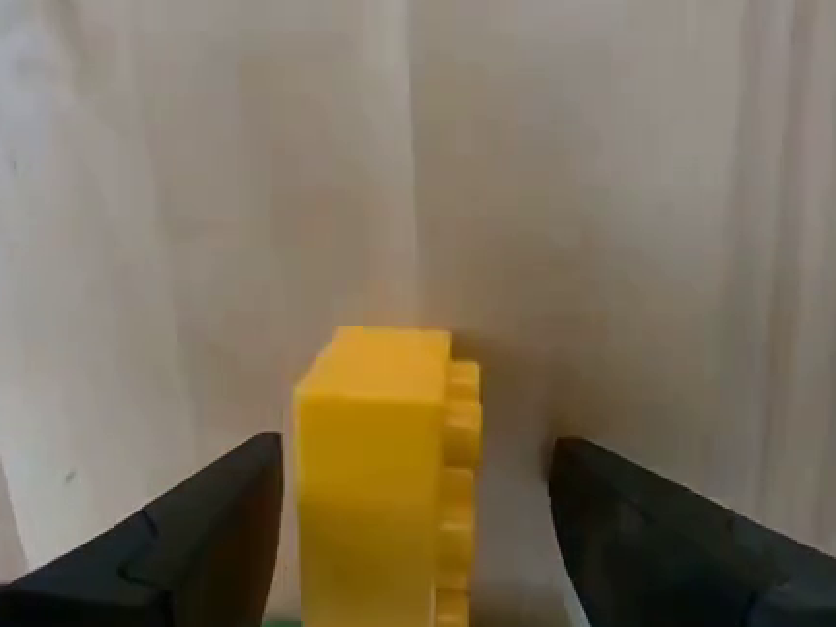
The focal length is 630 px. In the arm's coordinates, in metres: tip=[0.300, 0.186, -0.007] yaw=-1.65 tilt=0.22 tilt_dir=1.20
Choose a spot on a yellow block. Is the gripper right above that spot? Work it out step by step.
Yellow block: pixel (373, 494)
Spot straight below the gripper: (424, 464)
Error right in the image ≈ -0.004 m
Error up in the image ≈ 0.009 m, ignoring height (the point only appears below the landing spot because of the viewpoint)
Image right, in the arm's axes = (cos(yaw), sin(yaw)) = (cos(-1.65), sin(-1.65)) = (-0.079, -0.997)
Image up, in the arm's axes = (-sin(yaw), cos(yaw)) = (0.997, -0.079)
Move = error right * image right + error up * image up = -0.004 * (-0.079, -0.997) + 0.009 * (0.997, -0.079) = (0.009, 0.003) m
Goal = tip + move = (0.300, 0.186) + (0.009, 0.003) = (0.309, 0.189) m
Distance to move = sqrt(0.009^2 + 0.003^2) = 0.009 m
Lined up (within 0.02 m)? 0.009 < 0.02, so yes
